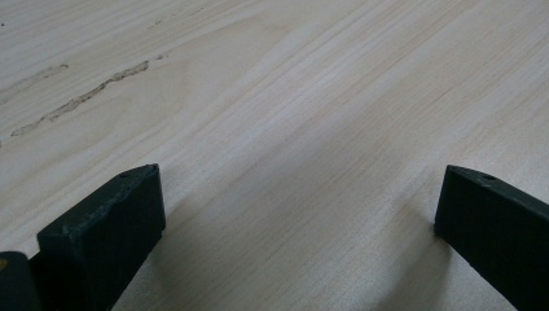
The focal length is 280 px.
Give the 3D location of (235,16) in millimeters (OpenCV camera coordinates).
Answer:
(-21, -74, 149)

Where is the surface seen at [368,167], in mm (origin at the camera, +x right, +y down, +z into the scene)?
(37, 5, 112)

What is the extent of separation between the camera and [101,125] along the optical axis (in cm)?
11.9

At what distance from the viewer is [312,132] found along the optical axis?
11.9cm

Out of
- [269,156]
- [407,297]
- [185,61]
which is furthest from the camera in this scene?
[185,61]

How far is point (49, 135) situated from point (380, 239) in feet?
0.454

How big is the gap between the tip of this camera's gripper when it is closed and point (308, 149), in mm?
11

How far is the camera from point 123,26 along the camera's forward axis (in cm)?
14.5

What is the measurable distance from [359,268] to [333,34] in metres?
0.112

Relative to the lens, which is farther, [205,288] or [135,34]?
[135,34]

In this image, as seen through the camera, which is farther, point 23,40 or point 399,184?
point 23,40

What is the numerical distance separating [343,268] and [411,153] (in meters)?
0.054

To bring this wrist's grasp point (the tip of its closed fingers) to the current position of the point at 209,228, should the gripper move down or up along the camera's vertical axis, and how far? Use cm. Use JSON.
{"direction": "down", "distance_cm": 1.9}

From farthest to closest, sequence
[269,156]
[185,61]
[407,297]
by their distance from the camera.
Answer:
1. [185,61]
2. [269,156]
3. [407,297]

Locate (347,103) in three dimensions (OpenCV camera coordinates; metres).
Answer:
(0.032, -0.023, 0.125)

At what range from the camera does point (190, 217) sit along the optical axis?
0.103 metres

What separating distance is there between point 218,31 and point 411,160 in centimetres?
11.1

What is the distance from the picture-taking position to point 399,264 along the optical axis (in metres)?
0.097

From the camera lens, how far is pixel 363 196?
0.351 ft

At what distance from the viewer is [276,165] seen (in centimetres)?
11.2

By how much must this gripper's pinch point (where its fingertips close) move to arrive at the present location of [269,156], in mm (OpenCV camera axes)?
(-11, -7, 0)

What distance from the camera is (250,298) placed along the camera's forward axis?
0.301ft

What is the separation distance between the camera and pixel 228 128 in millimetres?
119

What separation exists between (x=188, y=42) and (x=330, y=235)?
0.114 meters

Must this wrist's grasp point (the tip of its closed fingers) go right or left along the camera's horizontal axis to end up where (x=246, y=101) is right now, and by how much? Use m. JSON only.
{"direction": "left", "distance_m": 0.022}

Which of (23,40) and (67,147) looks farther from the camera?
(23,40)

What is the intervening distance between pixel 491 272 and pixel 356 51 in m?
0.108
